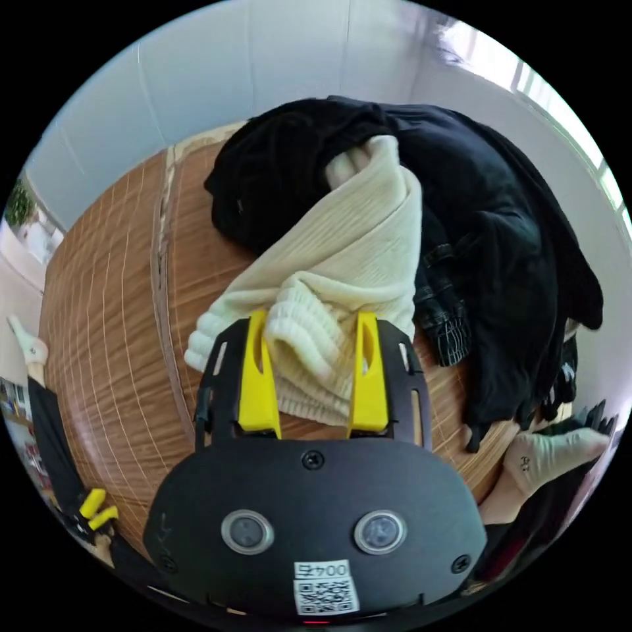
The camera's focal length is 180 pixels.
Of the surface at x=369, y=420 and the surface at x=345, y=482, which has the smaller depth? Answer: the surface at x=345, y=482
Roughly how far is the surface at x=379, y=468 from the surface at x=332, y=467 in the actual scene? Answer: 1.4 cm
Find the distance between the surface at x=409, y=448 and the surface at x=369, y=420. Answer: 1.8 cm
